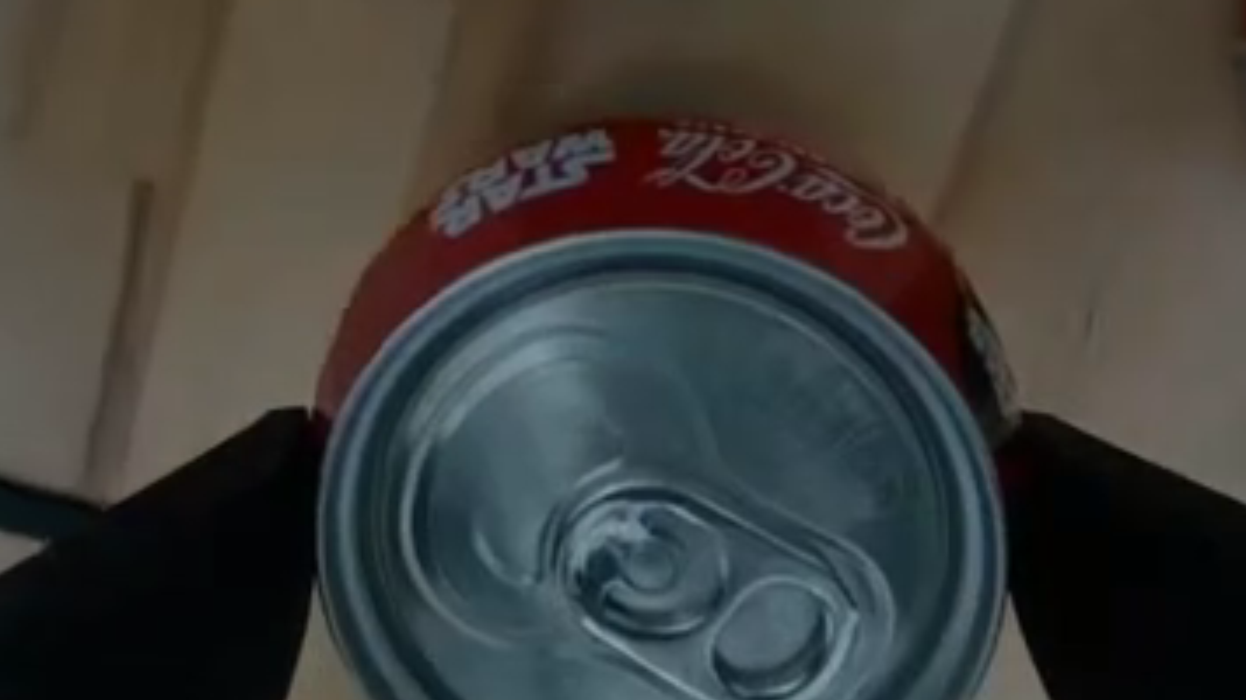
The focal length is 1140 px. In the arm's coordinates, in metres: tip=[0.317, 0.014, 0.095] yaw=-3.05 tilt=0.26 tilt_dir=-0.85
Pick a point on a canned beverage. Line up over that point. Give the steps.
Canned beverage: pixel (663, 390)
Spot straight below the gripper: (662, 472)
Error right in the picture ≈ 0.001 m
Error up in the picture ≈ 0.013 m
Picture right, in the arm's axes = (cos(yaw), sin(yaw)) = (cos(-3.05), sin(-3.05)) = (-0.996, -0.091)
Picture up, in the arm's axes = (-sin(yaw), cos(yaw)) = (0.091, -0.996)
Move = error right × picture right + error up × picture up = 0.001 × (-0.996, -0.091) + 0.013 × (0.091, -0.996) = (0.000, -0.013) m
Goal = tip + move = (0.317, 0.014) + (0.000, -0.013) = (0.317, 0.001) m
Length of the move = √(0.000² + (-0.013)²) = 0.013 m
Already lined up (within 0.02 m)? 0.013 < 0.02, so yes
